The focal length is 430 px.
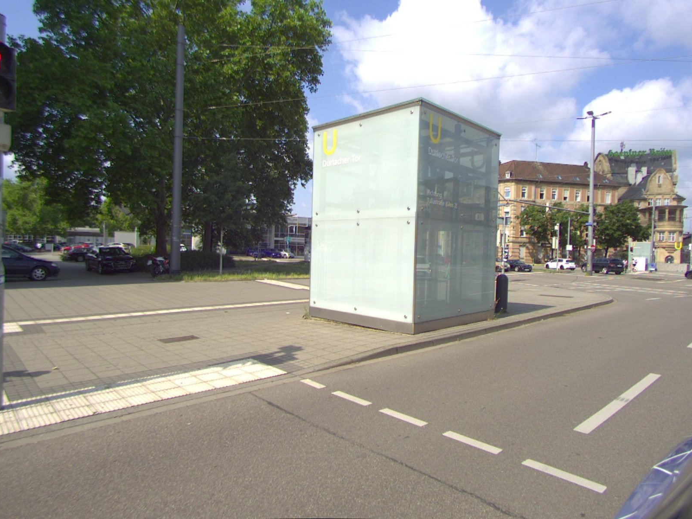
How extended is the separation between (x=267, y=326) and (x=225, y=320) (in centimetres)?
143

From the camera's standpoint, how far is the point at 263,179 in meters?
35.9

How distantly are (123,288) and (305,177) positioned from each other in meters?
8.19

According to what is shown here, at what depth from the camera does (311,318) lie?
30.8ft

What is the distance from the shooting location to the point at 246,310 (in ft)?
35.2

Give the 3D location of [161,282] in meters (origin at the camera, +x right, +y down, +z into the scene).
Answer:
(-7.02, 0.83, 15.96)

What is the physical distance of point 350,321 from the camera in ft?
28.2

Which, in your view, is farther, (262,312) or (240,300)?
(240,300)

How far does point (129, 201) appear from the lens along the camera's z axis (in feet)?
65.9

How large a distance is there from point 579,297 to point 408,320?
38.6 feet

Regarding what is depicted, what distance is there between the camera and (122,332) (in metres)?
7.65

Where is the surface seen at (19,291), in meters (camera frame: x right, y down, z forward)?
(-9.63, 0.91, 12.15)

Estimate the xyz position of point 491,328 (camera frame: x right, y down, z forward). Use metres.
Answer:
(3.01, 1.36, 9.10)

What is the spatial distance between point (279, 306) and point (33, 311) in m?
5.69

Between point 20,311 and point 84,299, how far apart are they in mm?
1955

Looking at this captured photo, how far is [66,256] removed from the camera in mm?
41390

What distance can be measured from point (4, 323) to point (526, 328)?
10536mm

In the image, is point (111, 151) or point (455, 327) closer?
point (455, 327)

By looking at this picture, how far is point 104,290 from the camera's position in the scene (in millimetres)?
13148

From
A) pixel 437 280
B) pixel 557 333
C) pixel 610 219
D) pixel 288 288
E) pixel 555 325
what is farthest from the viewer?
pixel 610 219

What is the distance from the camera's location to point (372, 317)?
8237mm

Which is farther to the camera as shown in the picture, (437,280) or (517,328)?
(517,328)

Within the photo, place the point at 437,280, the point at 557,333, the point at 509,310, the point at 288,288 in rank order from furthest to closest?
1. the point at 288,288
2. the point at 509,310
3. the point at 557,333
4. the point at 437,280
